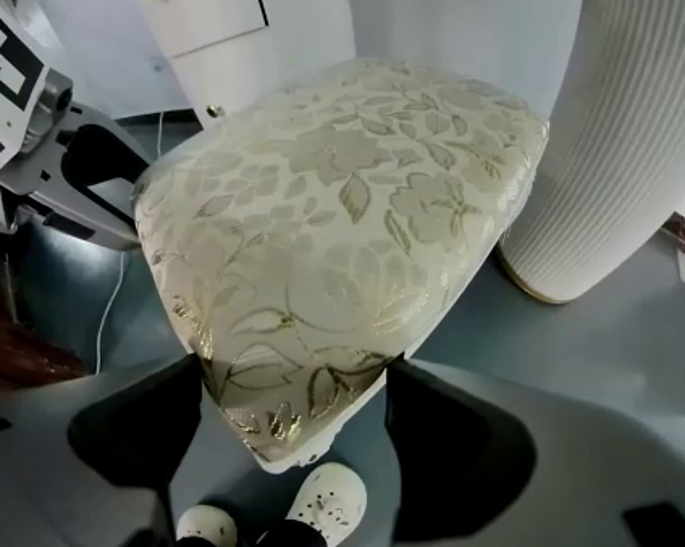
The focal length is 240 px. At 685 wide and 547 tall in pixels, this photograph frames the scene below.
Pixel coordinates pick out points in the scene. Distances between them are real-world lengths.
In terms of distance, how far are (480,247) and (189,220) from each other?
13.6 centimetres

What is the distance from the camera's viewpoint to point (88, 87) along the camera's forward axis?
0.983 m

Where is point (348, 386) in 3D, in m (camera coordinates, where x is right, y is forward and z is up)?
(0.003, 0.080, -0.037)

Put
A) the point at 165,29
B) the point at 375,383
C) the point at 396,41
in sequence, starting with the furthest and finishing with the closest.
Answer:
the point at 396,41 → the point at 165,29 → the point at 375,383

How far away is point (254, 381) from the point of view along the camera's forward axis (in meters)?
0.078

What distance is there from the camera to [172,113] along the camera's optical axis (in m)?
1.069

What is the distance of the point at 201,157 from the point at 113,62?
6.296 feet

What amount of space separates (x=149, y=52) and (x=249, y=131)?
150.7 cm

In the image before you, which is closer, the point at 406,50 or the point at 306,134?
the point at 306,134

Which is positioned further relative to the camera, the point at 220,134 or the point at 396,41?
the point at 396,41

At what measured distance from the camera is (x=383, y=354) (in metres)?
0.083

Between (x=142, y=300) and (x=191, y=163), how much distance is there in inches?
25.43

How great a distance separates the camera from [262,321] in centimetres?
8.6

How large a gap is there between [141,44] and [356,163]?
1611mm

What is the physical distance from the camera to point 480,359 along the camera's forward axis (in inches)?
18.66

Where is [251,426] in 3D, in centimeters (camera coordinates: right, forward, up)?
(-2.9, 7.5, -5.4)

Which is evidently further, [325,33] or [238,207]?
[325,33]

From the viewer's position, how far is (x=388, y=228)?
0.333 ft

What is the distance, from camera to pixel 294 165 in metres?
0.112

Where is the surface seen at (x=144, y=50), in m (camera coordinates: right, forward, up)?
(-1.002, 0.688, 1.158)

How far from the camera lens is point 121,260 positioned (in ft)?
2.005

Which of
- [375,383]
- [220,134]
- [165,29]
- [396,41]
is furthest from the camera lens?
[396,41]
